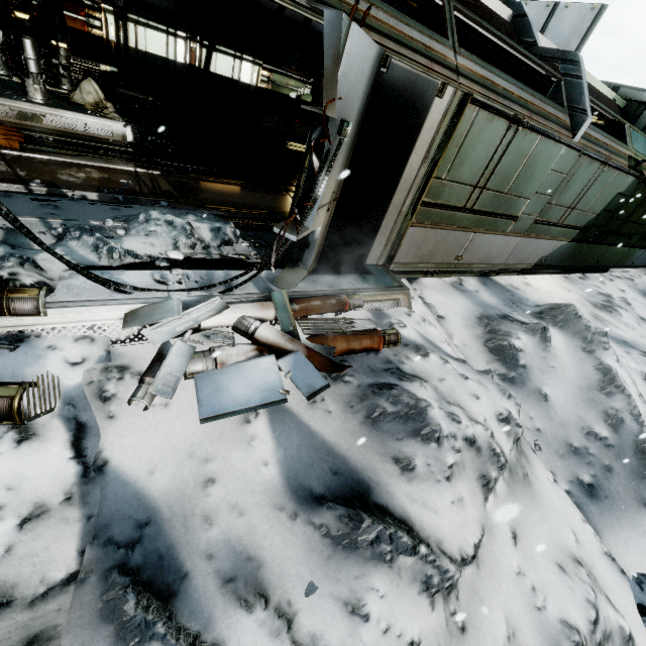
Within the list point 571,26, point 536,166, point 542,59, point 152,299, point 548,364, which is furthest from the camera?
point 571,26

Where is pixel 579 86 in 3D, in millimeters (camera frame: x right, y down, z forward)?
(4887, -4503, 6145)

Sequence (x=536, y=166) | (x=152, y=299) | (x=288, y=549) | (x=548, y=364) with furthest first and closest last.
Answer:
(x=536, y=166) → (x=548, y=364) → (x=152, y=299) → (x=288, y=549)

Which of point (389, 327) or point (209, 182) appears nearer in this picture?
point (389, 327)

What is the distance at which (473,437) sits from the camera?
3152 millimetres

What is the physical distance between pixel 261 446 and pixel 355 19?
450 centimetres

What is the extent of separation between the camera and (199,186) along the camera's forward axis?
7391 millimetres

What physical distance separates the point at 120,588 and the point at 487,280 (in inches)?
314

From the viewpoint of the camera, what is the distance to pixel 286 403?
336 cm

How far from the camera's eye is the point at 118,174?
21.7 feet

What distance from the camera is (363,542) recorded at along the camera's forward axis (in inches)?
91.0

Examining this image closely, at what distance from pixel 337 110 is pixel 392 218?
247 centimetres

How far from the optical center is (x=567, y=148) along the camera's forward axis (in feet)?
19.4

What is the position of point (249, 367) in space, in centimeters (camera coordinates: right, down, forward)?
(-72, 44, 319)

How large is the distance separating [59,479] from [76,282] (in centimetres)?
195

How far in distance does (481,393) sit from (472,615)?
2.11 m

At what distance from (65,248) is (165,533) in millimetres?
3111

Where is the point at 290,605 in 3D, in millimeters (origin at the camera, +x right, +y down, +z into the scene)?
(-211, 1813, 2076)

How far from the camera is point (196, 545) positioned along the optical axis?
2215mm

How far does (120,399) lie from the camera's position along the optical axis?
9.12ft

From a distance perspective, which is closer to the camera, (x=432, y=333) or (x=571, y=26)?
(x=432, y=333)

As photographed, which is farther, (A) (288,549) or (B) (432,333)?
(B) (432,333)

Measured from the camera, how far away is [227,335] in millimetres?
3445
